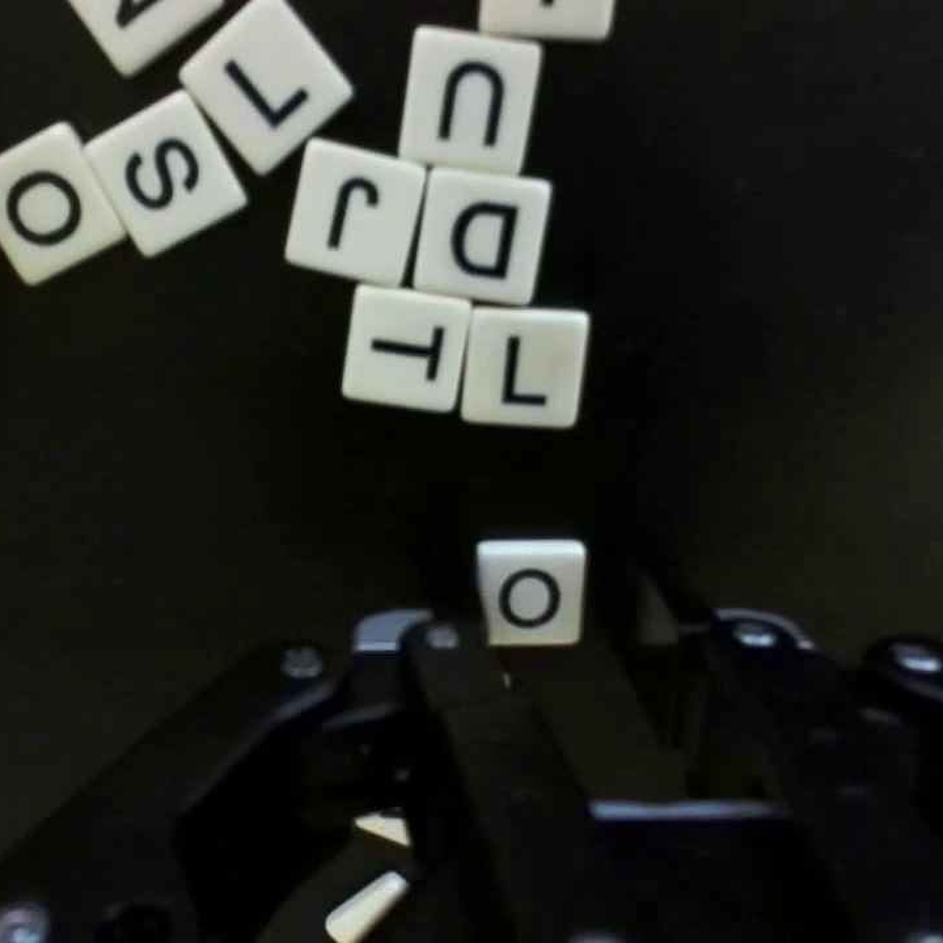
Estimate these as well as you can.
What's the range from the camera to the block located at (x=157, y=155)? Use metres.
0.147 m.
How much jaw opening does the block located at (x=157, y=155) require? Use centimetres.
1.9 cm.
